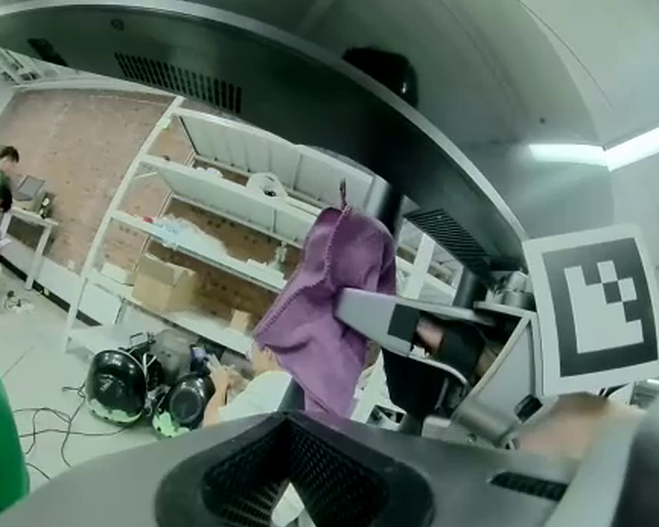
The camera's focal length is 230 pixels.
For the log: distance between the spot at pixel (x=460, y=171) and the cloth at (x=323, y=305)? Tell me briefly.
The distance is about 5.0 in.

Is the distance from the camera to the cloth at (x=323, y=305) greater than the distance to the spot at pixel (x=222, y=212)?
No

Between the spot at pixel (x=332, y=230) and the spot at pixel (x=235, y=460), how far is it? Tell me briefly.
They're about 5.9 in apart.

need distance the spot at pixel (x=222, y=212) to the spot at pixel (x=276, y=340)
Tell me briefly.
Somewhere around 74.4 in.

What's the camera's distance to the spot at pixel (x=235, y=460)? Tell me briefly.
The camera is 2.2 in from the spot at pixel (x=235, y=460).

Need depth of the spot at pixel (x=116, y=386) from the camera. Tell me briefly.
Somewhere near 24.0 in.

